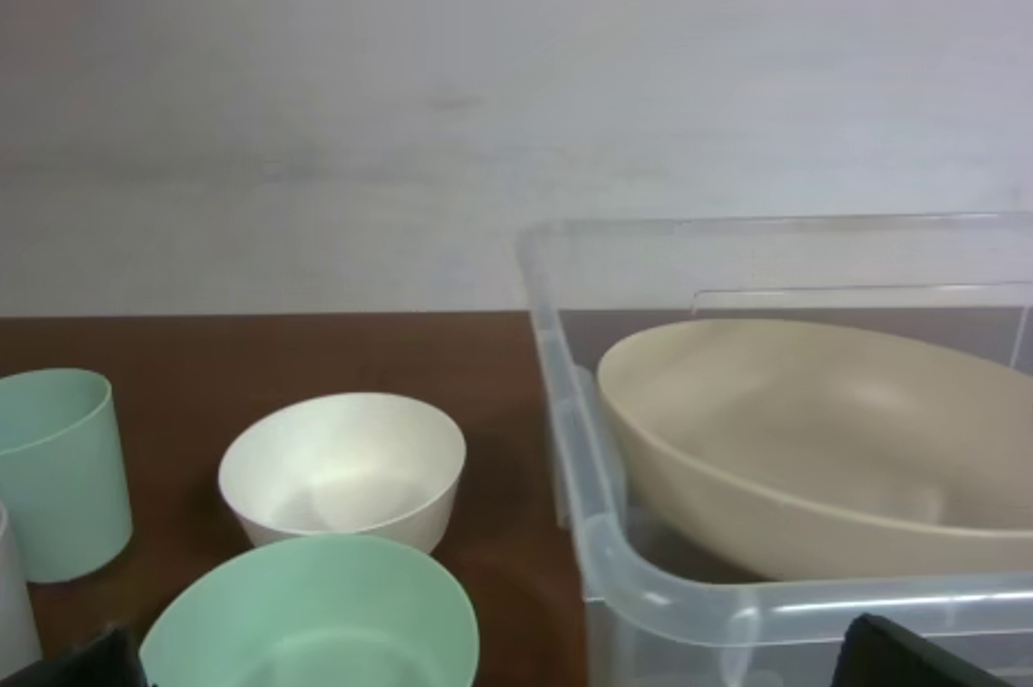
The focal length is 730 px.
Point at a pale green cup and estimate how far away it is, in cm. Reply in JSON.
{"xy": [14, 458], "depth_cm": 30.0}
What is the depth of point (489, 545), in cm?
36.9
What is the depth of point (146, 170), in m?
0.580
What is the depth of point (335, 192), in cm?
58.7
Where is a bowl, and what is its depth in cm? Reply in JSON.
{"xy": [346, 465], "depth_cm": 40.4}
